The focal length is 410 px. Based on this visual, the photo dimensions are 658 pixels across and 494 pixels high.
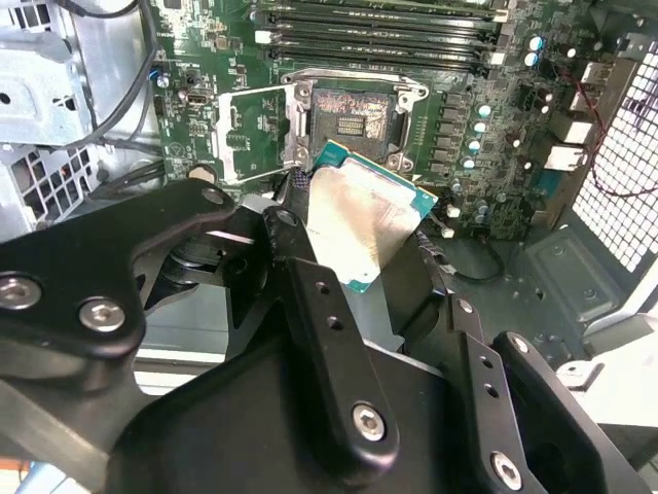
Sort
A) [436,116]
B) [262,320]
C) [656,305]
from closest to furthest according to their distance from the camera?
[262,320] < [656,305] < [436,116]

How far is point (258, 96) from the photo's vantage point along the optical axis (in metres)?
0.289

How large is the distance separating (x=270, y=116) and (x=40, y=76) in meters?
0.140

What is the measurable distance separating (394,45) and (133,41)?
0.591 feet

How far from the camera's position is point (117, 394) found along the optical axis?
61 millimetres

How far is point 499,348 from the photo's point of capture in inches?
4.33

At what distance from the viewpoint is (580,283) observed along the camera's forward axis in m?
0.254

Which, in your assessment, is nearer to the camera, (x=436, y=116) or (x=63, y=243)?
(x=63, y=243)

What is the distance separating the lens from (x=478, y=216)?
1.090 ft

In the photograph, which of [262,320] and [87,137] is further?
[87,137]

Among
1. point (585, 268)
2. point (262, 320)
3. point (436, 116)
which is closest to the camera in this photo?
point (262, 320)

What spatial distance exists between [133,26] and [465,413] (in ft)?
1.024

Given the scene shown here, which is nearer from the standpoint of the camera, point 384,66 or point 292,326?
point 292,326

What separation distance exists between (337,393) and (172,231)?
48mm

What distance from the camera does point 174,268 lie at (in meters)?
0.100

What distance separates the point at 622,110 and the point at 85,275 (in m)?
0.300

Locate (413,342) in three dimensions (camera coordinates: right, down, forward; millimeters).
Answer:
(25, 28, 118)

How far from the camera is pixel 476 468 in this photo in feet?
0.211

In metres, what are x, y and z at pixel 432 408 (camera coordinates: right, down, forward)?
(0.021, 0.032, 0.080)

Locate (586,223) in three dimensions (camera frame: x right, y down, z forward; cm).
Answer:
(17.7, -1.5, 27.5)

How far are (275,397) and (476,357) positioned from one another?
0.049 m

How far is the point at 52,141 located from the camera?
22.5 cm

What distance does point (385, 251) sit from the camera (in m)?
0.154
